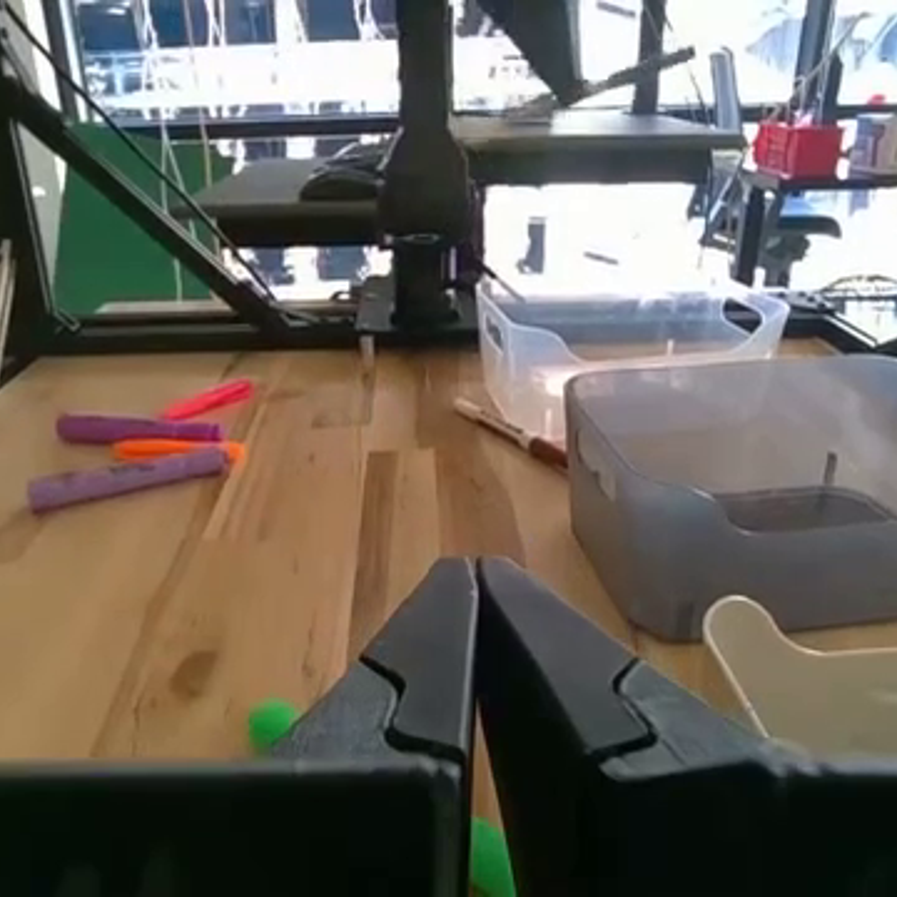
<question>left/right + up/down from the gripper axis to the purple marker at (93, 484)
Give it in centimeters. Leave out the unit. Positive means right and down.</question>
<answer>[-20.0, 13.6]</answer>
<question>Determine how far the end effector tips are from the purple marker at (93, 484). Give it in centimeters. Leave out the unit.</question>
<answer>42.8</answer>
